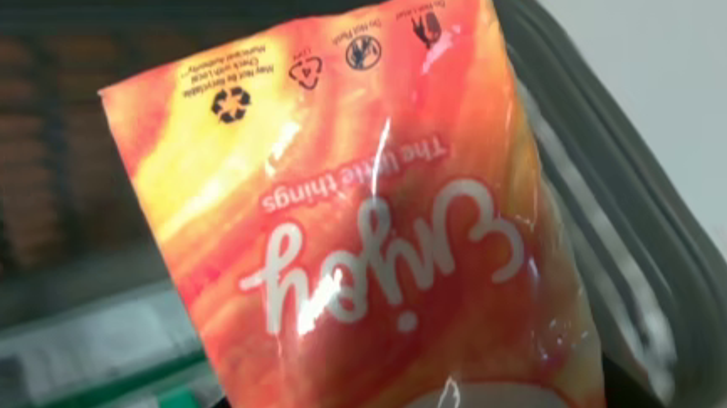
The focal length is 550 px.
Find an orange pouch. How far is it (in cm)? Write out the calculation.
Position in the image: (326, 143)
Endpoints: (199, 330), (557, 214)
Apparent size = sqrt((557 - 199)^2 + (330 - 214)^2) = 376 px
Real size: about 4.7 cm
Distance = focal length * real size / apparent size = 550 * 4.7 / 376 = 6.9 cm
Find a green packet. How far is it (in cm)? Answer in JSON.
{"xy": [17, 380], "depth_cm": 33.2}
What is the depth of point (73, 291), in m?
0.379
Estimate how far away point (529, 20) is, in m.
0.361
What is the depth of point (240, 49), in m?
0.070
